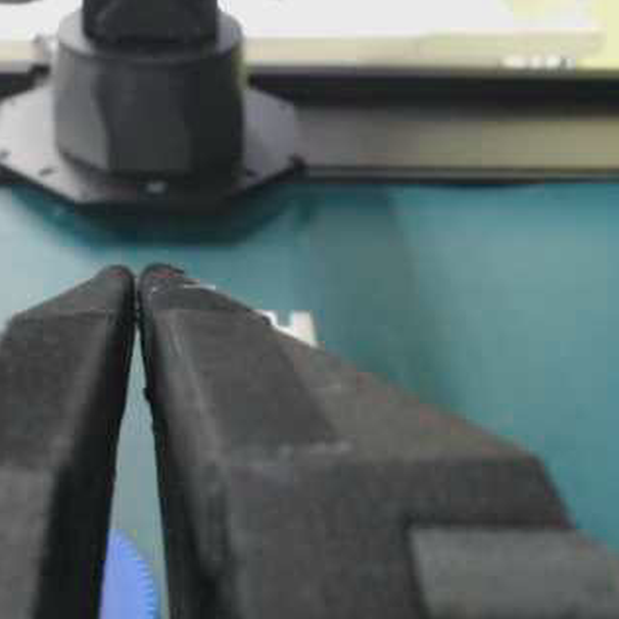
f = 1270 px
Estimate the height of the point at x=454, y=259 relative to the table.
around 0.000 meters
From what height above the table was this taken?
around 0.339 meters
